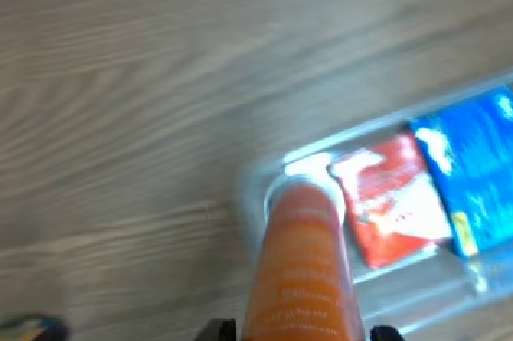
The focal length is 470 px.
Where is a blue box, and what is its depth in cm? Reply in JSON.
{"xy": [473, 137], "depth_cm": 35.9}
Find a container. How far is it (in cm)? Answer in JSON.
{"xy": [434, 285], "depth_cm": 39.9}
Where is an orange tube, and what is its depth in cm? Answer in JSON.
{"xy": [303, 338], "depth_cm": 8.5}
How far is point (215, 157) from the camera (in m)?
0.380
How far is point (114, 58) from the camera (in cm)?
37.0
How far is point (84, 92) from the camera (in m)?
0.370
